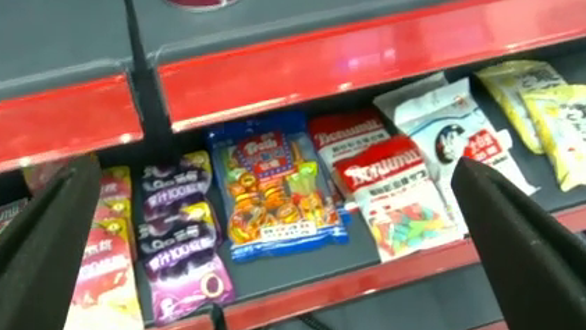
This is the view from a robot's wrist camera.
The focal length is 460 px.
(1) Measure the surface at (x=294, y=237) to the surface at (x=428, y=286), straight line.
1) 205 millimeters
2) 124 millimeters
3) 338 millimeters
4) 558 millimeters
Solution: 4
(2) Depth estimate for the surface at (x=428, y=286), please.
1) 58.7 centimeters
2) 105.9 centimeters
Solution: 2
